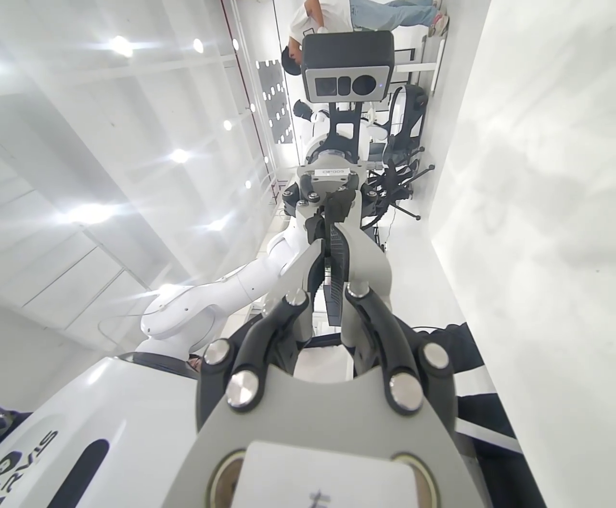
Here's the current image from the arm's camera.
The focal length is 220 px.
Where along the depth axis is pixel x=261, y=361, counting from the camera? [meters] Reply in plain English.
Pixel x=261, y=361 appears at a camera distance of 0.06 m.
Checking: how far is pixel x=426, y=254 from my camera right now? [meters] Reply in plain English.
Pixel x=426, y=254 has a depth from the camera of 2.34 m.
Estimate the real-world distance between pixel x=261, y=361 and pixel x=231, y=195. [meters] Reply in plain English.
The distance separating pixel x=261, y=361 and pixel x=231, y=195 is roughly 5.15 m.
